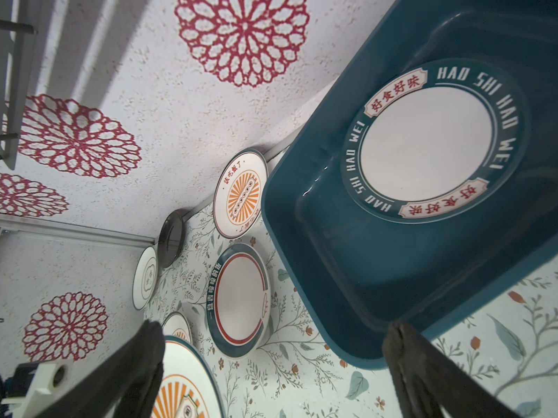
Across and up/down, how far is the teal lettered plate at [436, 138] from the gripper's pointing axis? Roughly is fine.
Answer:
In gripper coordinates, pointing the fingers straight at the teal lettered plate at [436, 138] calls for a shift of 17 centimeters right and 3 centimeters up.
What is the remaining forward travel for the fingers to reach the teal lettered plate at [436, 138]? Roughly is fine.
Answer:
Along the tool axis, the teal lettered plate at [436, 138] sits beyond the tool tip by 19 centimeters.
